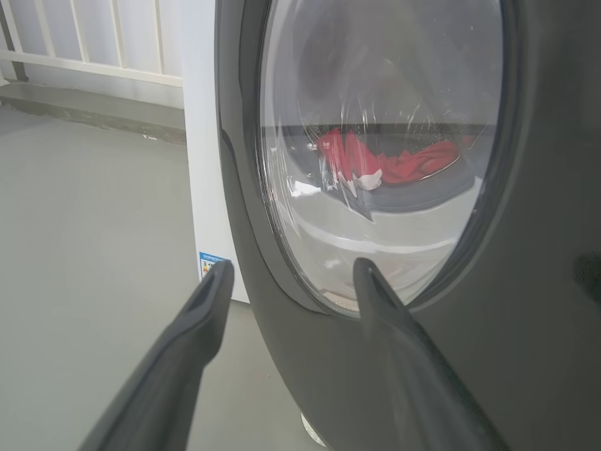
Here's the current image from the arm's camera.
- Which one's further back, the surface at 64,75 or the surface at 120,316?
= surface at 64,75
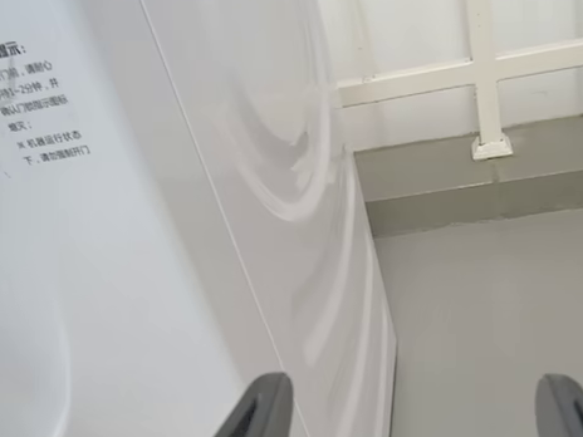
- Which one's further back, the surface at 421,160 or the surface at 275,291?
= surface at 421,160
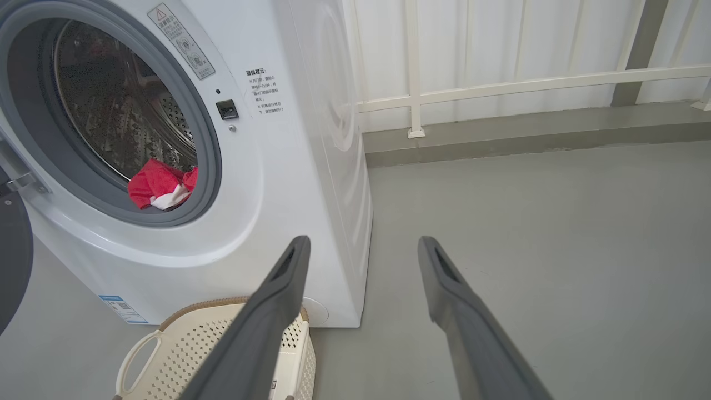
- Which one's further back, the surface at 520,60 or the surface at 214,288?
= surface at 520,60
